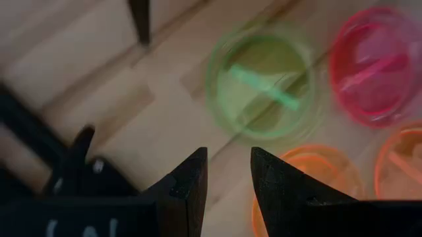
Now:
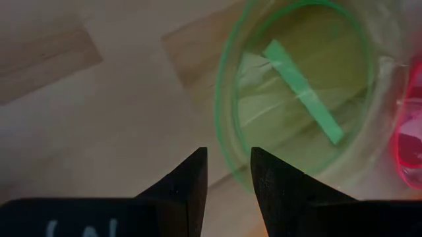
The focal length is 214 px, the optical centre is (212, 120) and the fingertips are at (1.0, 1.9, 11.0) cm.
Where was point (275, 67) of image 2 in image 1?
[238, 77]
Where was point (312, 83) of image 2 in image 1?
[264, 79]
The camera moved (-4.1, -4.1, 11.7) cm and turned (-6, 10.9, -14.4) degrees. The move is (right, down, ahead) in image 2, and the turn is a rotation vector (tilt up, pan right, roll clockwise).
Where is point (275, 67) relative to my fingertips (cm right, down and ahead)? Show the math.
Same point in image 1: (238, 77)
Lens distortion: small
With the camera's turn undone = (238, 77) rotated by (6, -10.9, 14.4) degrees = (211, 57)
Shift in x = 211 - 275 = -64 px
Pixels from centre = 211 - 212 = -1 px
Depth = (focal length · move right - pixels from centre · move ahead) / shift = (214 · (-4.1) - (-1) · 11.7) / (-64) = (-877.4 - (-11.7)) / (-64) = -865.7 / (-64) = 13.5 cm
Right of the camera = (x - centre x) · depth / focal length = (275 - 212) · 13.5 / 214 = 4.0 cm
Down from the camera = (y - centre y) · depth / focal length = (67 - 120) · 13.5 / 214 = -3.3 cm
Offset = (right, down, depth) - fingertips = (4.0, -3.3, 13.5) - (1.0, 1.9, 11.0) = (3.0, -5.2, 2.5) cm
Would closing now pinch that exact spot? no
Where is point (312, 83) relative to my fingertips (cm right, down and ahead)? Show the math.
Same point in image 1: (264, 79)
Lens distortion: small
With the camera's turn undone = (264, 79) rotated by (6, -10.9, 14.4) degrees = (235, 66)
Shift in x = 235 - 312 = -77 px
Pixels from centre = 235 - 212 = 23 px
Depth = (focal length · move right - pixels from centre · move ahead) / shift = (214 · (-4.1) - 23 · 11.7) / (-77) = (-877.4 - 269.1) / (-77) = -1146.5 / (-77) = 14.9 cm
Right of the camera = (x - centre x) · depth / focal length = (312 - 212) · 14.9 / 214 = 7.0 cm
Down from the camera = (y - centre y) · depth / focal length = (83 - 120) · 14.9 / 214 = -2.6 cm
Offset = (right, down, depth) - fingertips = (7.0, -2.6, 14.9) - (1.0, 1.9, 11.0) = (6.0, -4.5, 3.9) cm
Would closing now pinch that exact spot? no
